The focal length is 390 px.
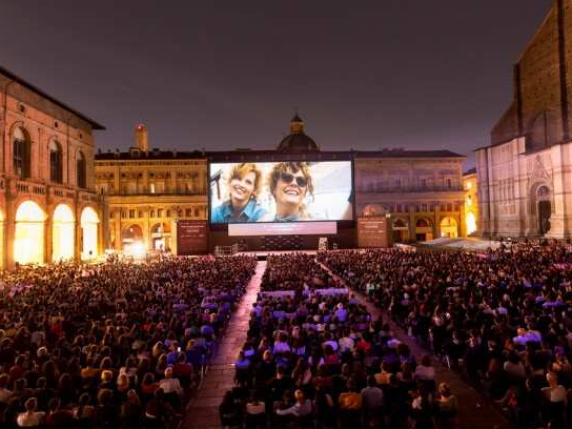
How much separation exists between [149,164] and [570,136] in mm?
53134

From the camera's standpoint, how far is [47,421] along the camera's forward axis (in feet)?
19.5

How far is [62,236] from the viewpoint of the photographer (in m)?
37.0

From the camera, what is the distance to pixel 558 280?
1544cm

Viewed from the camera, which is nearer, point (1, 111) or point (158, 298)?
point (158, 298)

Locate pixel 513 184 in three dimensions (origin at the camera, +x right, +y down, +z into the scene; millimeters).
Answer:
(23926, -3133, 41755)

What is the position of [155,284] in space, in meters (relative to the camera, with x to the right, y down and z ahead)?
(-5.95, 3.18, 17.77)

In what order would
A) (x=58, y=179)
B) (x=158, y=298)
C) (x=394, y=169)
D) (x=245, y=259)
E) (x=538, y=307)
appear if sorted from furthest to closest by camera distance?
(x=394, y=169) > (x=58, y=179) > (x=245, y=259) > (x=158, y=298) > (x=538, y=307)

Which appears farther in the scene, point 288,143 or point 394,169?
point 288,143

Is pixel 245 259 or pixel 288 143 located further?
pixel 288 143

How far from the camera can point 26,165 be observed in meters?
32.4

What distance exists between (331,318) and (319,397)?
451 centimetres

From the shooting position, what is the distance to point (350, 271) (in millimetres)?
21921

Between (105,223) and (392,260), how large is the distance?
33.6 metres

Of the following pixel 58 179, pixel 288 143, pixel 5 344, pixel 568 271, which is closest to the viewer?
pixel 5 344

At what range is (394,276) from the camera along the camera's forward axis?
17.8 metres

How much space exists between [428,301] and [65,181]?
35.9 meters

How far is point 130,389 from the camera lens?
648 centimetres

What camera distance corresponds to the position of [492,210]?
147ft

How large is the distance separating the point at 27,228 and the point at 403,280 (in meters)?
31.7

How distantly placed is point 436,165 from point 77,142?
5187 centimetres

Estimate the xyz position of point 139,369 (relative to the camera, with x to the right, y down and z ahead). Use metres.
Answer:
(-2.82, 2.98, 7.49)

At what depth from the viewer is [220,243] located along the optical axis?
42945mm
